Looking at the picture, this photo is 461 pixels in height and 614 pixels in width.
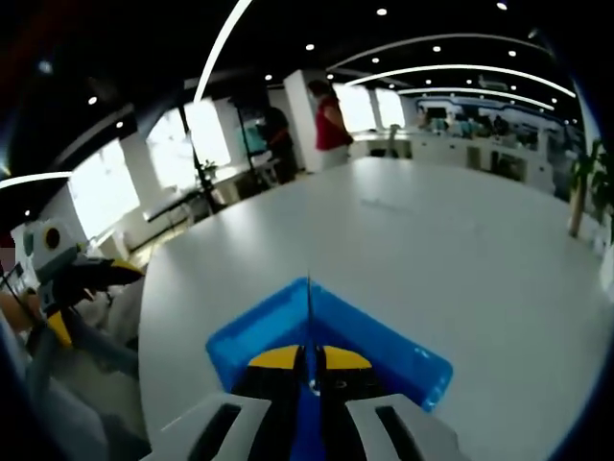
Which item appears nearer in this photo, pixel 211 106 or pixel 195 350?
pixel 195 350

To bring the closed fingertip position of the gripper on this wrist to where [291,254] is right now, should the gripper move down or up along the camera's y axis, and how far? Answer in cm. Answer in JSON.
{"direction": "up", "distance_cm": 4.8}

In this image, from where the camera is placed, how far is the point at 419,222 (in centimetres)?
35.7

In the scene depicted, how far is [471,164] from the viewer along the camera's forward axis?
1.712 m

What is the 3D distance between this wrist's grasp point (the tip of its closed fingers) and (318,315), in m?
0.082

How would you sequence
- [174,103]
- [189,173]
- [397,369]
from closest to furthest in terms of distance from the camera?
[397,369] < [174,103] < [189,173]

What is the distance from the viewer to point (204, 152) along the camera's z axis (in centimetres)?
335.4

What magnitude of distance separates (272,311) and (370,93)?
6.032 meters

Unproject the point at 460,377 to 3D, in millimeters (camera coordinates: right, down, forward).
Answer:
(136, 118, 116)

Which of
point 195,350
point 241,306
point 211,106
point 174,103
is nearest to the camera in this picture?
point 195,350

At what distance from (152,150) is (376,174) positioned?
13.630ft

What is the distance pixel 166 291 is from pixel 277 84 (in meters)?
4.795

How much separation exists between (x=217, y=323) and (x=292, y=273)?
0.135 metres

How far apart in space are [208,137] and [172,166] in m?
0.922

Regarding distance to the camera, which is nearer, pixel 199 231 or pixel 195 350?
pixel 195 350

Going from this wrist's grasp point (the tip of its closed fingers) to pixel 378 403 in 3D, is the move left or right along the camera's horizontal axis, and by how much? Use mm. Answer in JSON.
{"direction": "right", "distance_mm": 18}

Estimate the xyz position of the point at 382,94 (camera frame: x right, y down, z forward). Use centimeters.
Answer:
(206.7, -432.0, 435.4)

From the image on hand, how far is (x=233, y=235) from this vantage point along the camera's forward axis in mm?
490

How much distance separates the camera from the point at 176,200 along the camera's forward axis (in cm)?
70.9

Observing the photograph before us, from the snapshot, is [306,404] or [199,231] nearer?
[306,404]

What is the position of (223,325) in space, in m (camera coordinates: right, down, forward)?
(-0.116, 0.105, 0.240)

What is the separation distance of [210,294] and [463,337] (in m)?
0.357

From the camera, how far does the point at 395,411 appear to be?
45mm

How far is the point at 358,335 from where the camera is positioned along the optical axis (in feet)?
0.532

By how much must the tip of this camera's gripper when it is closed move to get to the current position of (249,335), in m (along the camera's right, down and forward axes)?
(-0.062, 0.024, 0.051)

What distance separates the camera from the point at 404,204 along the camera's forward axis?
1.456 feet

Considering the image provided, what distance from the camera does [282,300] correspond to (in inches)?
7.66
